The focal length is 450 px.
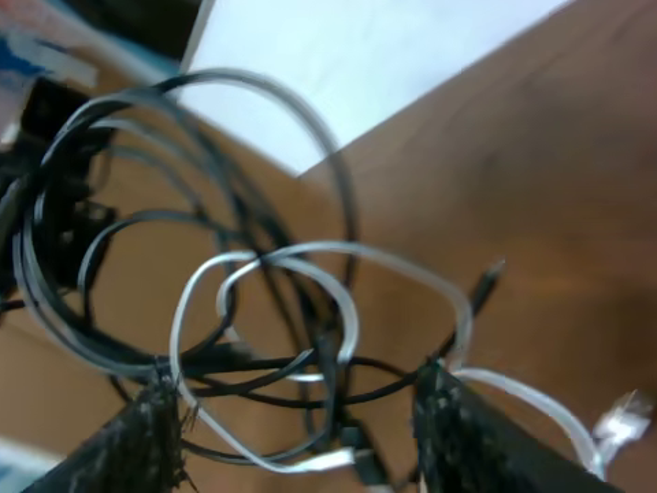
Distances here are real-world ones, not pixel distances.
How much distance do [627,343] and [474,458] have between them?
0.261m

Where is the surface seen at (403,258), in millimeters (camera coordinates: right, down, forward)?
(85, 13, 526)

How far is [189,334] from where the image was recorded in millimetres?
982

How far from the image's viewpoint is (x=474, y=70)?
61.1cm

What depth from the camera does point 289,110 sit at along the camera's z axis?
890 millimetres

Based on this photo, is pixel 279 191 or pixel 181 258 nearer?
pixel 181 258

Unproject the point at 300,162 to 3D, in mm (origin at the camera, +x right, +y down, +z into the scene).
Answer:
(-70, -203, 1069)

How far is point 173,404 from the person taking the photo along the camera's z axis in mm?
92

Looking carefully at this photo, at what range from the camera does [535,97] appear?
466mm

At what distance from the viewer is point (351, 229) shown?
0.671m

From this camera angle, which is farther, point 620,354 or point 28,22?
point 28,22

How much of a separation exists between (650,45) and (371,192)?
0.378m

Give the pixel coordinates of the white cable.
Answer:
[315,274]

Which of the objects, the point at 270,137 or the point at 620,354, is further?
the point at 270,137

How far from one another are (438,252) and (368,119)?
1.394 feet

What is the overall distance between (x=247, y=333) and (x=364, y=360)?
0.441m

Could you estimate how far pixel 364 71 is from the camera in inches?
28.42

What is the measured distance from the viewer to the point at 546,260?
13.97 inches
